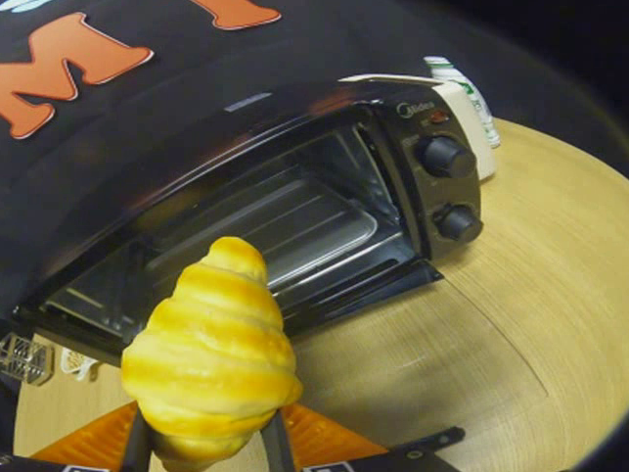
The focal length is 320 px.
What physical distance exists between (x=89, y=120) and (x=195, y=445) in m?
0.623

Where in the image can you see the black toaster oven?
[259,212]

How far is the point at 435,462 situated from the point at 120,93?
652 mm

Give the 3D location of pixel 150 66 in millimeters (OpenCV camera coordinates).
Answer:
(-245, -365, 441)

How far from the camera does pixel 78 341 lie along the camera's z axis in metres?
0.199

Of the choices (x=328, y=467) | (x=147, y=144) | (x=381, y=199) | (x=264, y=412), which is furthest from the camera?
(x=147, y=144)

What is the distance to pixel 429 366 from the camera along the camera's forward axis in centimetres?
23.1

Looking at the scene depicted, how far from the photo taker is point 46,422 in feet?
0.972

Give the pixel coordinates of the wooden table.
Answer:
[513, 318]

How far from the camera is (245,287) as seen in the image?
4.78 inches

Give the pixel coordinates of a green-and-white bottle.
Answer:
[467,90]

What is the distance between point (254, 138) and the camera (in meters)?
0.175

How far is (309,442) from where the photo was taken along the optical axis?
0.286 feet

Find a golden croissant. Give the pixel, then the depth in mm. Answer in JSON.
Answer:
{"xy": [210, 358], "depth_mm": 95}

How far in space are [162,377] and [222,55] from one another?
59.3cm

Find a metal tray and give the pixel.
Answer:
(296, 222)

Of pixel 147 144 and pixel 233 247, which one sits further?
pixel 147 144

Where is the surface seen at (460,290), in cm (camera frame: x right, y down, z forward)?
(14.0, 4.8, 27.6)

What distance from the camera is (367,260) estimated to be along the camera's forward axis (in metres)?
0.274

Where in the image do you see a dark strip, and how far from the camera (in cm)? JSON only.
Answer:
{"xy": [355, 291], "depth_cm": 27.9}

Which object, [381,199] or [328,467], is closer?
[328,467]

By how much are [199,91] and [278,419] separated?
592 millimetres

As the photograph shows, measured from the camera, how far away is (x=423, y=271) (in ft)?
0.865
